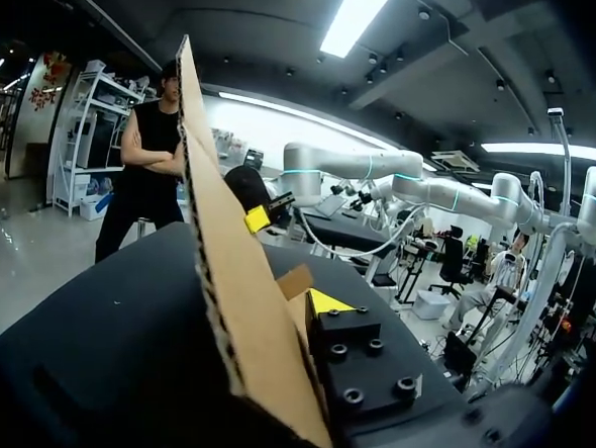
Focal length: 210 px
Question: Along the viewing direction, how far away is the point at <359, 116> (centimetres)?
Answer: About 435.7 centimetres from the camera.

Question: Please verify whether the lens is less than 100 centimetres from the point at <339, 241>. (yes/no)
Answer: No

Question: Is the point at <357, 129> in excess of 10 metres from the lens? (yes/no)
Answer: No

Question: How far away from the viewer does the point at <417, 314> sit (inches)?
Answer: Somewhere near 76.3 inches.

